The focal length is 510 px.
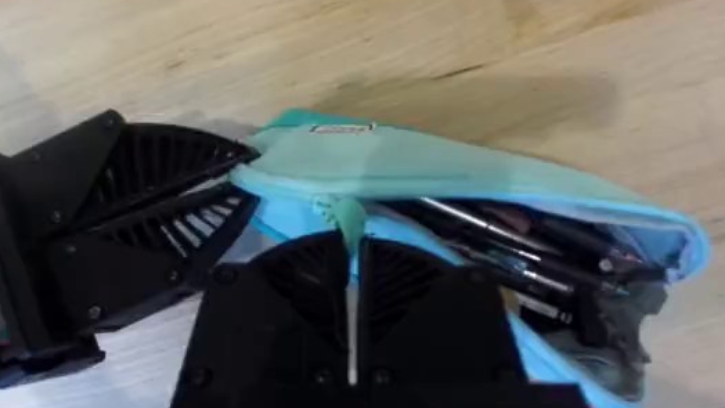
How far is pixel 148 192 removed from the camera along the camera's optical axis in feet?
0.72

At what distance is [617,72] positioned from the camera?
0.29 metres

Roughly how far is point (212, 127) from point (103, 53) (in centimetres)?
8.5

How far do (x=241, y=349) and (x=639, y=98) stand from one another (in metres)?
0.27

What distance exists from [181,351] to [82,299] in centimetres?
13.2

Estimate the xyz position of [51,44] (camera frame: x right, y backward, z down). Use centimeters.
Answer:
(-19.8, -31.5, -10.1)

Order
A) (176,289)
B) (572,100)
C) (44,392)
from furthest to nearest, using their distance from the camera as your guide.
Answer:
(44,392) → (572,100) → (176,289)

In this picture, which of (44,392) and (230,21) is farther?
(44,392)

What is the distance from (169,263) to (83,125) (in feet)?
0.24

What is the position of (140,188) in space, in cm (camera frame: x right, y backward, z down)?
(-9.8, -22.0, -0.7)

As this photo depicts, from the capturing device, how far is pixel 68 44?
0.32m

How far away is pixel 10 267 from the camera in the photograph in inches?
7.50

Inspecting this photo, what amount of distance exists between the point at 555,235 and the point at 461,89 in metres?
0.10

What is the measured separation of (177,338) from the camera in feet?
1.05

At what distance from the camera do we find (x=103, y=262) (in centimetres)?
20.5

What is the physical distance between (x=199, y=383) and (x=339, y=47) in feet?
0.75

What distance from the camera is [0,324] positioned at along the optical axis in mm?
187

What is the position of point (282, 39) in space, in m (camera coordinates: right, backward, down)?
(-0.048, -0.305, -0.100)

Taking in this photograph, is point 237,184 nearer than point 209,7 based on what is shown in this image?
Yes

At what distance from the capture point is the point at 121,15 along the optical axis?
12.25 inches

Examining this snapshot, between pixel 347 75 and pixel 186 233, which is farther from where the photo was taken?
pixel 347 75

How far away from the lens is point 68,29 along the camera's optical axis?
31.4cm

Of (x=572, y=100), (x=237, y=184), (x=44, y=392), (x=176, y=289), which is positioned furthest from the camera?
(x=44, y=392)
